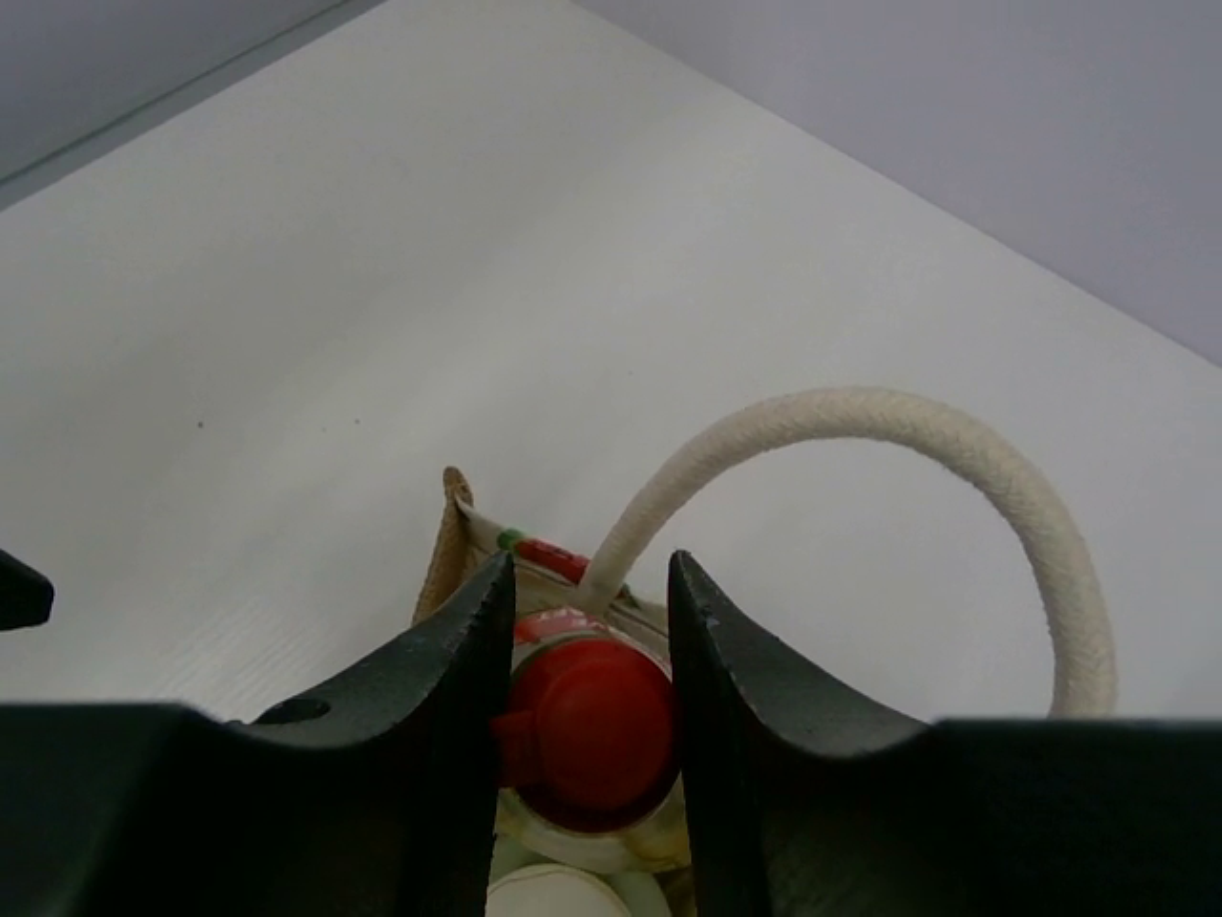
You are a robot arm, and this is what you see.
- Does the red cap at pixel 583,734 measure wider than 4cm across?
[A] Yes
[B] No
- B
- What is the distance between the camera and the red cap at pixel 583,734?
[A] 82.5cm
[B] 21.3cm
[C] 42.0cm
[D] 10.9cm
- D
